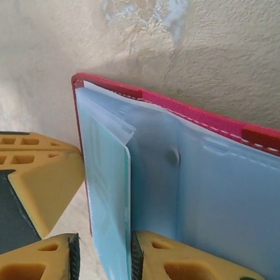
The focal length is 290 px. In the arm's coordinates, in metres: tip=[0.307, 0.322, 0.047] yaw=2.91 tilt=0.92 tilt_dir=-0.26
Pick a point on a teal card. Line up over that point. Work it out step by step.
Teal card: pixel (109, 180)
Spot straight below the gripper: (126, 233)
Error right in the picture ≈ -0.017 m
Error up in the picture ≈ 0.010 m
Picture right, in the arm's axes = (cos(yaw), sin(yaw)) = (cos(2.91), sin(2.91)) = (-0.973, 0.230)
Picture up, in the arm's axes = (-sin(yaw), cos(yaw)) = (-0.230, -0.973)
Move = error right · picture right + error up · picture up = -0.017 · (-0.973, 0.230) + 0.010 · (-0.230, -0.973) = (0.014, -0.014) m
New position = tip + move = (0.307, 0.322) + (0.014, -0.014) = (0.321, 0.308) m
Length of the move = √(0.014² + (-0.014)²) = 0.01980 m
Lined up already (within 0.02 m)? 0.01980 < 0.02, so yes
